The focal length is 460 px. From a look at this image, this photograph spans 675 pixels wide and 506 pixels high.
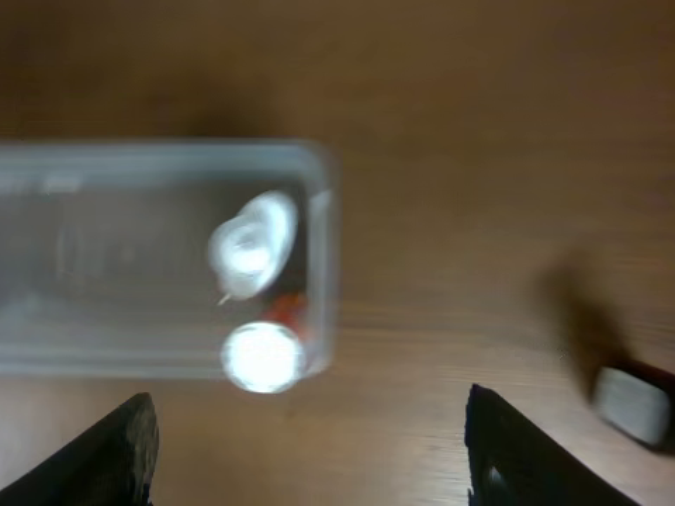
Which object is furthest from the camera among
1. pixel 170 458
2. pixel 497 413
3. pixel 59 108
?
pixel 170 458

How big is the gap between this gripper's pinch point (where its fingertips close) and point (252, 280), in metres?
0.140

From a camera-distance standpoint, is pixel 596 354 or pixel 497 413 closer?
pixel 497 413

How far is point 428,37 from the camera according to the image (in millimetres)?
318

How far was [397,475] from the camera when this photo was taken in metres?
0.348

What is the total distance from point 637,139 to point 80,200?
39.5 centimetres

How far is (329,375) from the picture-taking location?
340mm

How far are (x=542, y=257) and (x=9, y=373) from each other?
414mm

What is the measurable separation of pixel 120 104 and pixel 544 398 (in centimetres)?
37.5

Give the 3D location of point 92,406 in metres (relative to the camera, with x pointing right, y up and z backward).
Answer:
(-0.193, -0.121, -0.341)

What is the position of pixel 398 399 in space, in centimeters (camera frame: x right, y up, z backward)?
(4.4, -10.8, -34.2)

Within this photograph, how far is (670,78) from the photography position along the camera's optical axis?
0.323 m

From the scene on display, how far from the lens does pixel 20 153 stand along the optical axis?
320mm

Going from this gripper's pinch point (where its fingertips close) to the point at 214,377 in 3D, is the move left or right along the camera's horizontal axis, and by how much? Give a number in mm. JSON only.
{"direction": "left", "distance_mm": 84}

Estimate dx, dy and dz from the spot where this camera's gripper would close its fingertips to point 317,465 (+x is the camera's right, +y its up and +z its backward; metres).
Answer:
(-0.007, -0.128, -0.252)

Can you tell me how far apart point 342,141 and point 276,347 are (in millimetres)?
177

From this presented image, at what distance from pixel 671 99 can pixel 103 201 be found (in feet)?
1.315

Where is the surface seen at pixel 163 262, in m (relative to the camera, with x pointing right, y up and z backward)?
(-0.130, -0.007, -0.329)

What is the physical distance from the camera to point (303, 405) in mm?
342

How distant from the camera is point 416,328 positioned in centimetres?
33.7

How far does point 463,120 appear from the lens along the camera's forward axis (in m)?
0.323

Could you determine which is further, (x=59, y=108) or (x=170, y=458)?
(x=170, y=458)

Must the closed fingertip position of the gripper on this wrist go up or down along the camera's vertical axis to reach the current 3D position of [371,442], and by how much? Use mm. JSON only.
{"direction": "down", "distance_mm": 107}

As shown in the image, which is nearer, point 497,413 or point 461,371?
point 497,413

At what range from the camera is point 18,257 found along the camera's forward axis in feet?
1.074

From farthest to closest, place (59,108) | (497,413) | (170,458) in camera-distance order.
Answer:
1. (170,458)
2. (59,108)
3. (497,413)

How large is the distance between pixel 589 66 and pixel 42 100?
0.388 meters
